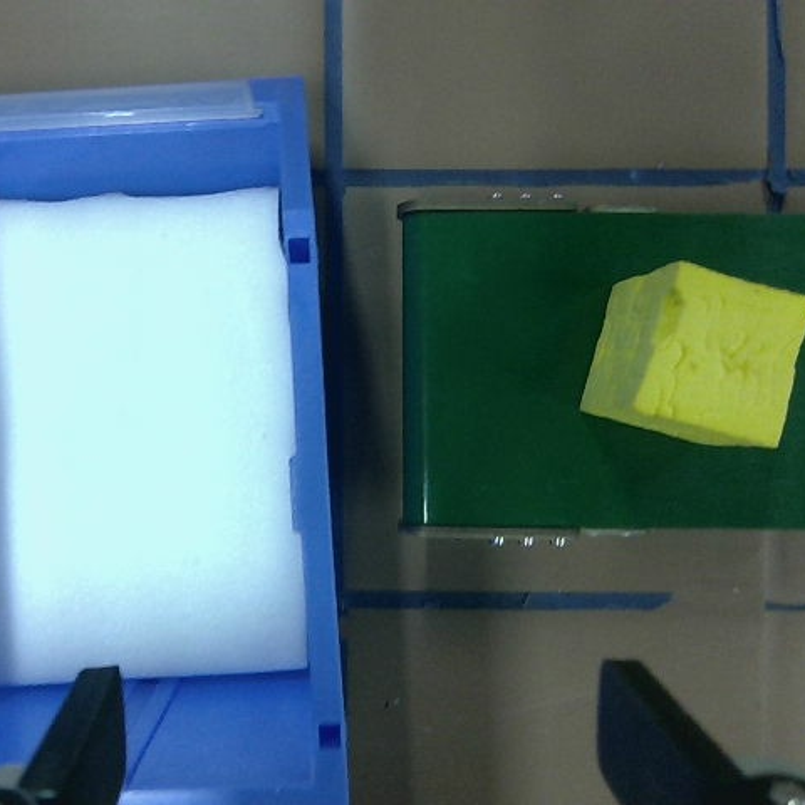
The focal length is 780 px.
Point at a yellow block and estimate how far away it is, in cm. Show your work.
Location: (698, 347)
Edges: (602, 328), (792, 379)
Size in pixels = sqrt((792 - 602)**2 + (379 - 328)**2) = 197 px
True size ~ 7.8 cm
Distance from the camera = focal length * true size / size in pixels = 780 * 7.8 / 197 = 30.9 cm
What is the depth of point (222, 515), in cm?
40.4
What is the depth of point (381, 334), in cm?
43.4
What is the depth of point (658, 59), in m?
0.430
